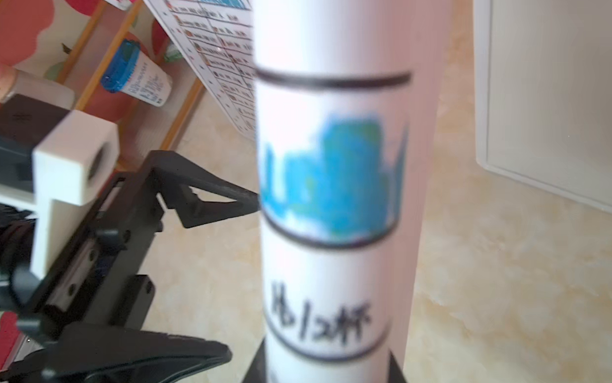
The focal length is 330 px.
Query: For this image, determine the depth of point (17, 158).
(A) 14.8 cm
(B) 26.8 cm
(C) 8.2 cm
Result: (A)
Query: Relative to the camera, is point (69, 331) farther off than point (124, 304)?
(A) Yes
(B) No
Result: (B)
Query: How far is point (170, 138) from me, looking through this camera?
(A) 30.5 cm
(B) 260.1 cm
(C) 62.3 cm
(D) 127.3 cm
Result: (C)
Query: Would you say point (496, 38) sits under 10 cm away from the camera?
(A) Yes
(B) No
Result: (B)
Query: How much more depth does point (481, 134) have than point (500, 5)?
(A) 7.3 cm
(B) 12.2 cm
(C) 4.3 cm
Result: (B)
